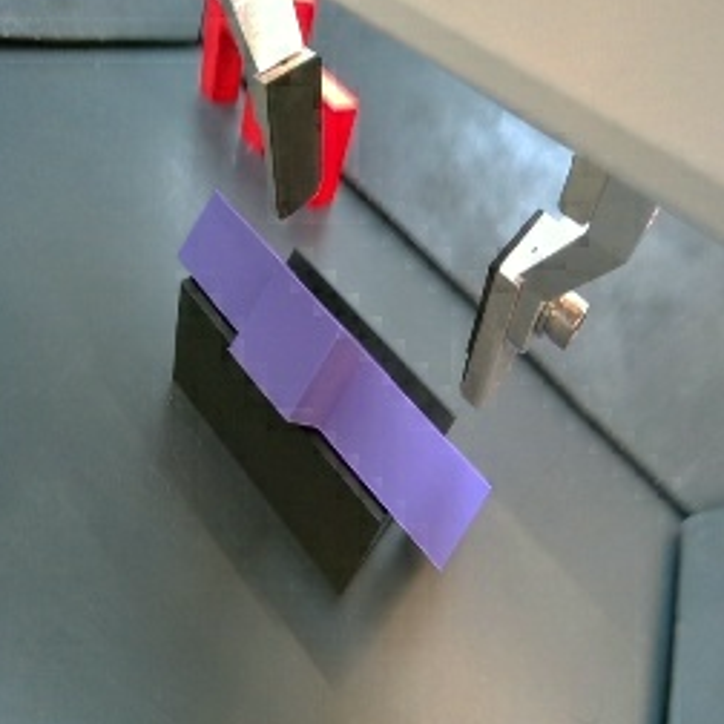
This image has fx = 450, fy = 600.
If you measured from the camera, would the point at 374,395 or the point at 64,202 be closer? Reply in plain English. Of the point at 374,395 and the point at 64,202, the one in front from the camera's view is the point at 374,395.
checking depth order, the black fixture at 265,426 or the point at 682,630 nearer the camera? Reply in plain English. Depth-wise, of the black fixture at 265,426 and the point at 682,630, the nearer is the black fixture at 265,426.
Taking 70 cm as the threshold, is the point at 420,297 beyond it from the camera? No.
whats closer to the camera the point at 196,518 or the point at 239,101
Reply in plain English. When the point at 196,518 and the point at 239,101 are compared by distance to the camera, the closer is the point at 196,518.
